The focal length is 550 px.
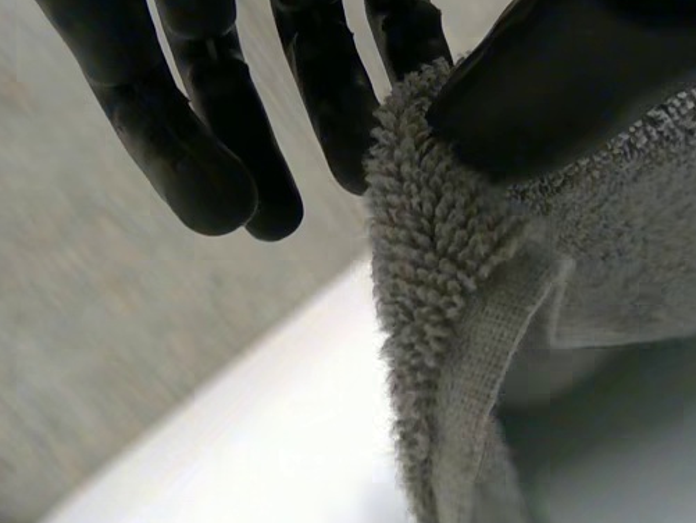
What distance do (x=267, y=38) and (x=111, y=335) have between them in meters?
0.41

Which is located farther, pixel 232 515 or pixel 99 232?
pixel 99 232

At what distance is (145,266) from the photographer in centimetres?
66.6

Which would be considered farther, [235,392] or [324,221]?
[324,221]

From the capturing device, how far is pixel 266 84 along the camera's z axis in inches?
26.97

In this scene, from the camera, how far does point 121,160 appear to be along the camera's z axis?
2.112 ft

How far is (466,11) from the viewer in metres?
0.76

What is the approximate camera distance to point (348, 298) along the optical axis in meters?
0.65

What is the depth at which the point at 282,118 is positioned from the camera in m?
0.70

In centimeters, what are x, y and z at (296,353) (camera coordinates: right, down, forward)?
(-5.5, 10.0, 60.0)

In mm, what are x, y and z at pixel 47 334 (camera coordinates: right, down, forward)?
(-343, 83, 641)

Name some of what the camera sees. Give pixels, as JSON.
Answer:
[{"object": "towel", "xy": [621, 251]}]

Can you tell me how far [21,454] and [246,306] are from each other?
301mm

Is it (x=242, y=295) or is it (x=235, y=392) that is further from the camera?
(x=242, y=295)

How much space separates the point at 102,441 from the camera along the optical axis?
675 millimetres

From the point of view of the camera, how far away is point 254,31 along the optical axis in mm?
673

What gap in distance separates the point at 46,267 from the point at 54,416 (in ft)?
0.57

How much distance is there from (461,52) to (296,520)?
0.65 metres
